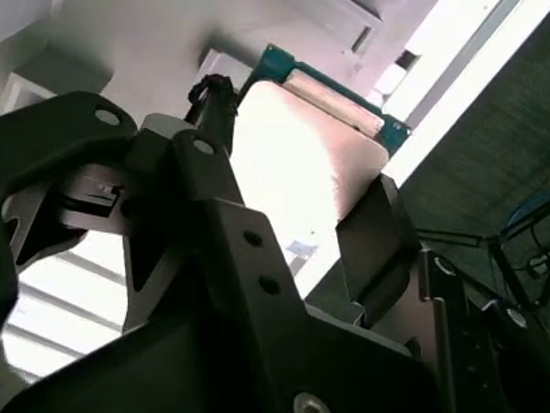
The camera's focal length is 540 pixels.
For this image, determine the depth of the point at 258,115. I need it in metres. -> I'd say 0.138 metres.
Would the point at 502,81 be farther from the viewpoint than the point at 214,101? -> yes
Which one is deeper in the image, the point at 264,89 or the point at 483,382? -> The point at 264,89, I'd say.
Estimate the camera's range to the point at 256,191. I need it in metres. -> The depth is 0.151 metres.
Determine the distance from the point at 214,101 to the point at 258,115. I need it in metres. -> They're about 0.012 metres apart.
I'd like the distance from the camera to the point at 389,229. I need it in metres. -> 0.137 metres.
